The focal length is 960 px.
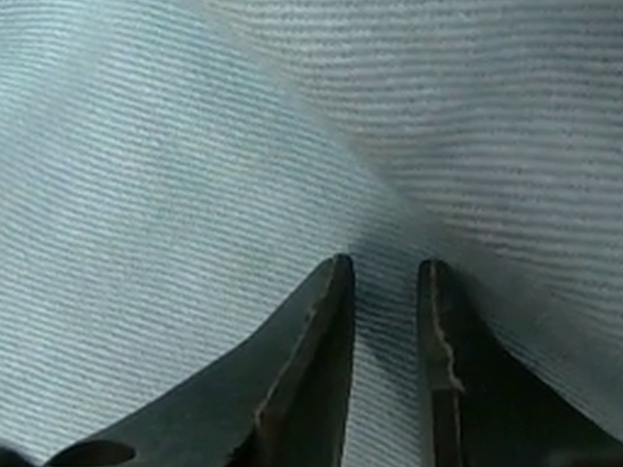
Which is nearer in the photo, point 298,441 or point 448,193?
point 298,441

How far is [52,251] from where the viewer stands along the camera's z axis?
17.5cm

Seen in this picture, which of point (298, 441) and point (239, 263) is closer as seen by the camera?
point (298, 441)

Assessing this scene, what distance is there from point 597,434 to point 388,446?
0.253ft

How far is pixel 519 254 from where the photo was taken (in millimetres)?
123

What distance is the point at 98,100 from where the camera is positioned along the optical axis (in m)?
0.17

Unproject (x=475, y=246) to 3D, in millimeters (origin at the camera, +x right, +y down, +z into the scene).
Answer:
(22, 2, 127)

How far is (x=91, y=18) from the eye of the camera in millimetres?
165

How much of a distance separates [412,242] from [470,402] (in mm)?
55

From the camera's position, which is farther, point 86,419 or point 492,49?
point 86,419

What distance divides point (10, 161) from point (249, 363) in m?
0.09

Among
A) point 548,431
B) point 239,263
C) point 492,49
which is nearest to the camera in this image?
point 548,431

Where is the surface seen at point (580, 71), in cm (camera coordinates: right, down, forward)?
(3.3, -2.0, 11.3)

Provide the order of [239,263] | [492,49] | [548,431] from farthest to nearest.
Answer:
[239,263] > [492,49] > [548,431]

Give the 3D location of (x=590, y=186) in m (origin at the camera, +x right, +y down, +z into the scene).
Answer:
(0.035, -0.006, 0.116)

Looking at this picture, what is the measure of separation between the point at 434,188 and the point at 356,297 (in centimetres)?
2.9

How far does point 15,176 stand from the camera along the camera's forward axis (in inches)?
7.02

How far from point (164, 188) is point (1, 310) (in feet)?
0.14

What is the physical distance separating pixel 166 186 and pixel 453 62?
0.06 metres

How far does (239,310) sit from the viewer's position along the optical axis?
0.16 meters

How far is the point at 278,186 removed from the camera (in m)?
0.15

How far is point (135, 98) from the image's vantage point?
0.530ft

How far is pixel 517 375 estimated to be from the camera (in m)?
0.10
